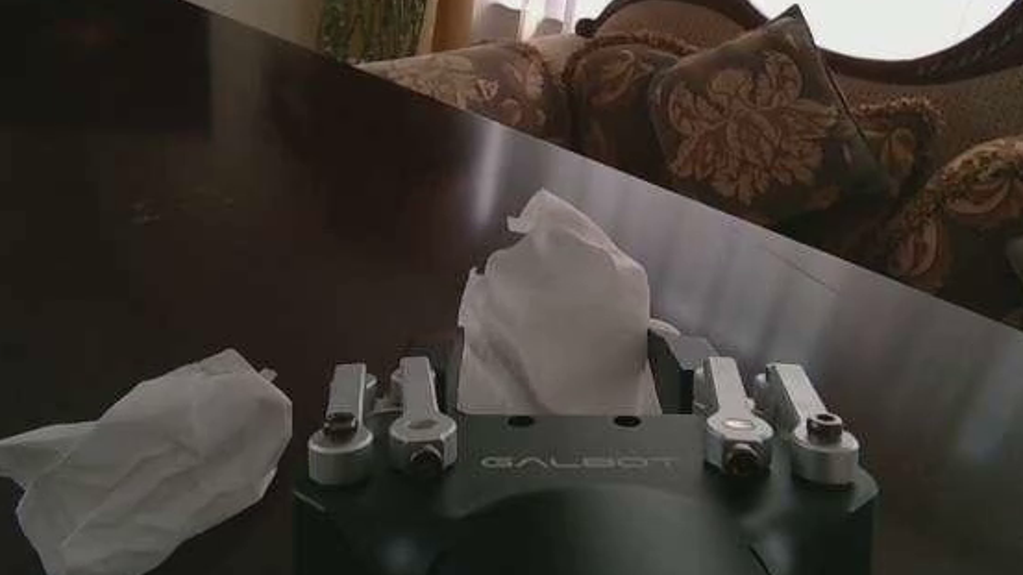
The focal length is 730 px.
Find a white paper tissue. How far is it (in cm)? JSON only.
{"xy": [124, 485], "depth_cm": 17.0}
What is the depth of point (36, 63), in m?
0.47
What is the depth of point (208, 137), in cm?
40.2
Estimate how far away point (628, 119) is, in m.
1.41
